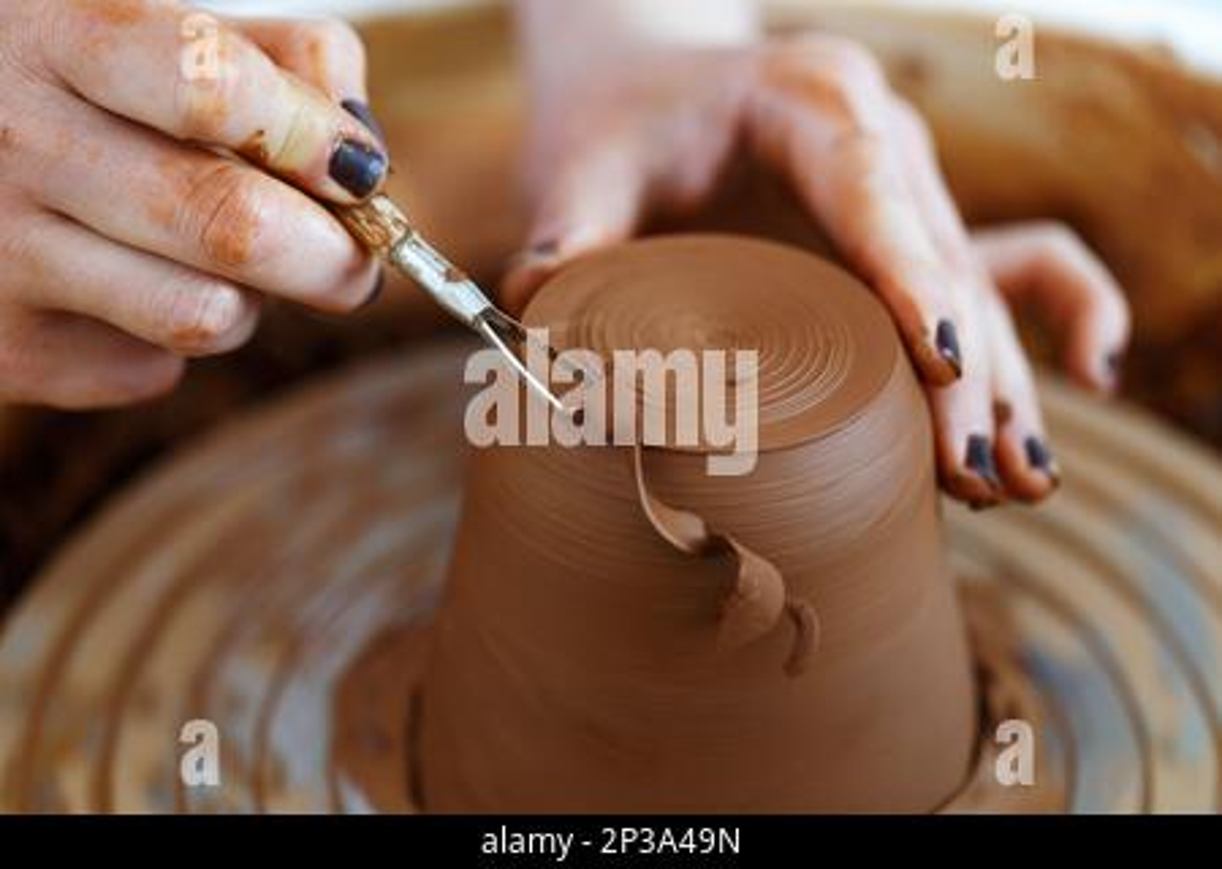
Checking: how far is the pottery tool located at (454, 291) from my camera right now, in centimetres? 45.8
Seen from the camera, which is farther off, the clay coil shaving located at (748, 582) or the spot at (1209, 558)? spot at (1209, 558)
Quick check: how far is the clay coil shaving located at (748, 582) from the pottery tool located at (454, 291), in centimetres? 8.3
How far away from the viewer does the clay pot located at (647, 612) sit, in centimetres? 46.2
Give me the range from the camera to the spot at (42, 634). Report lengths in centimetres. 57.3
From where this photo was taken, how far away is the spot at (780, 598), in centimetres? 45.4
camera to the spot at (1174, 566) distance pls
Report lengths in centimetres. 59.2
